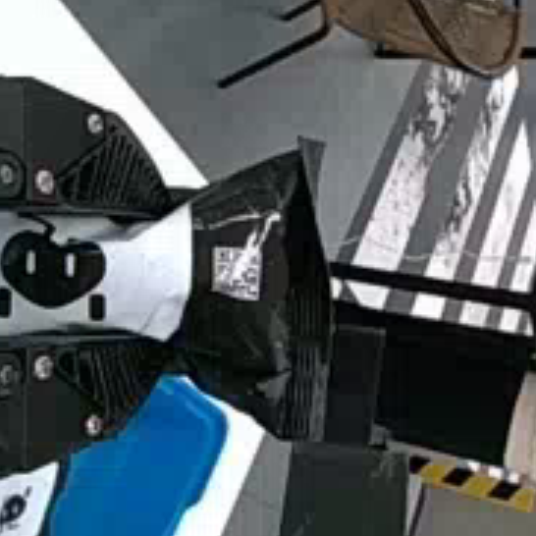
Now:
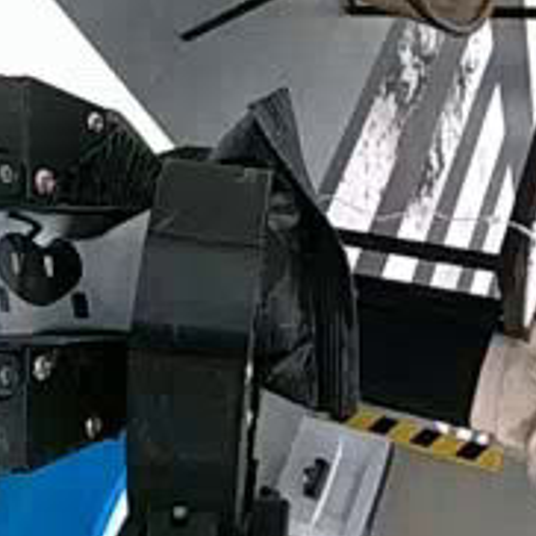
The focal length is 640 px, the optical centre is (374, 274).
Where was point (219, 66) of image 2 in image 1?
[253, 111]
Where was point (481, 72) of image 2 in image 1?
[507, 108]
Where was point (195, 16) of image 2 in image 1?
[231, 64]
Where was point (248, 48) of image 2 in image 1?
[281, 93]
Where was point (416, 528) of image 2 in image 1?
out of view
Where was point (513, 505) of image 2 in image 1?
out of view
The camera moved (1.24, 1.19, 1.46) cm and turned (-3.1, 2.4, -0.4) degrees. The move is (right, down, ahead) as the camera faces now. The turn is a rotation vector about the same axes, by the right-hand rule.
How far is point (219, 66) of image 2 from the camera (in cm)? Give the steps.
Match in image 1: (253, 111)
Lens distortion: small
Corrected for the turn = (253, 111) rotated by (3.1, -2.4, 0.4) degrees = (224, 71)
Disparity in x = 224 - 219 = 5 px, too small to triangulate
Depth ~ 177.6 cm
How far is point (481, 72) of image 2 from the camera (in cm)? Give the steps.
Match in image 1: (507, 108)
Lens distortion: small
Corrected for the turn = (507, 108) rotated by (3.1, -2.4, 0.4) degrees = (482, 73)
Disparity in x = 482 - 481 = 1 px, too small to triangulate
Depth ~ 416.2 cm
